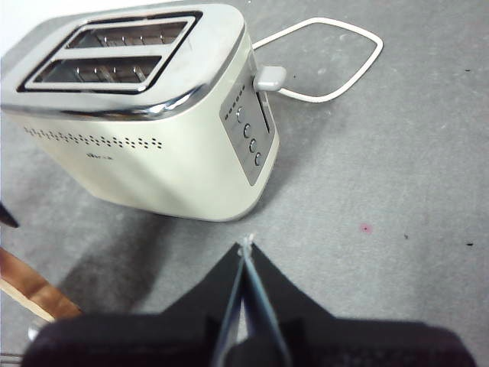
Distance from the claw tips to the toaster near (153, 154) is estimated at 18.9 centimetres.
